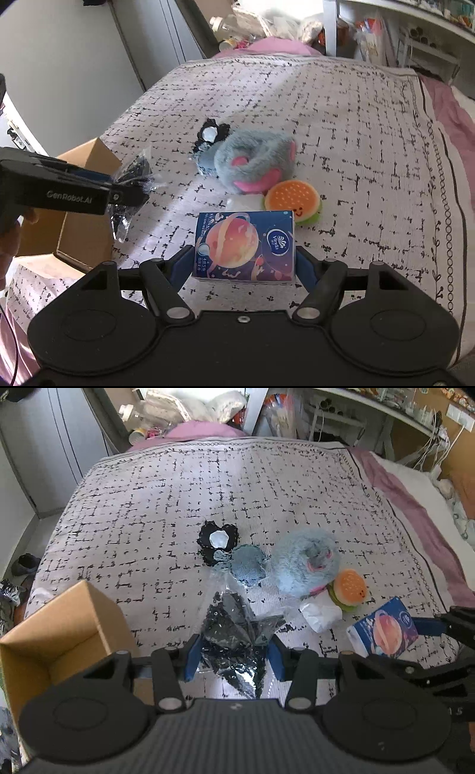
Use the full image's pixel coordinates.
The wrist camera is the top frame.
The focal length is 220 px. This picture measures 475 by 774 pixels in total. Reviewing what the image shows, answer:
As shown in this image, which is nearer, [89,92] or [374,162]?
[374,162]

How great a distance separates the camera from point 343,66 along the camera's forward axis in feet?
1.492

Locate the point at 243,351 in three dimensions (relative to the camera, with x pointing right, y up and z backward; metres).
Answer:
(0.000, -0.037, -0.043)

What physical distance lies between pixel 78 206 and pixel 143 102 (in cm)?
53.0

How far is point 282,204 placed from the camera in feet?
0.741

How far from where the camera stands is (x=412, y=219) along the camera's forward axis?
0.215m

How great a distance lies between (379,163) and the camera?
0.271m

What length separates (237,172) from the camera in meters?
0.229

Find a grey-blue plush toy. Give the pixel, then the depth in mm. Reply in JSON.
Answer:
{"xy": [255, 162], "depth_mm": 227}

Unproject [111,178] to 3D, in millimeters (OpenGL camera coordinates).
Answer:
(-141, 19, -206)

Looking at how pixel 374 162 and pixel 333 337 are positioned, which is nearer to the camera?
pixel 333 337

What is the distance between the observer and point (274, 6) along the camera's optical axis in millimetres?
787

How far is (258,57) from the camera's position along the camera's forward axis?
559mm

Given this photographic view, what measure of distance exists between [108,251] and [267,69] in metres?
0.544

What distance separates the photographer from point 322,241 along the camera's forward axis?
0.223 m

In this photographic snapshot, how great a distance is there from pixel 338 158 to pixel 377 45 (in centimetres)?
77.7

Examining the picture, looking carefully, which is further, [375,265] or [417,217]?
[417,217]

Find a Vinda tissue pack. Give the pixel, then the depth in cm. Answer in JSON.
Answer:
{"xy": [245, 246], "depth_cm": 13.4}

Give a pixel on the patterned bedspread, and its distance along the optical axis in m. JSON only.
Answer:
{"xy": [341, 119], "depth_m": 0.337}

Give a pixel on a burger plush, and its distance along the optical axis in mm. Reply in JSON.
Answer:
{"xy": [292, 202], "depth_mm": 224}

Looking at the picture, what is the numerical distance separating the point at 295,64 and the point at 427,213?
485 mm
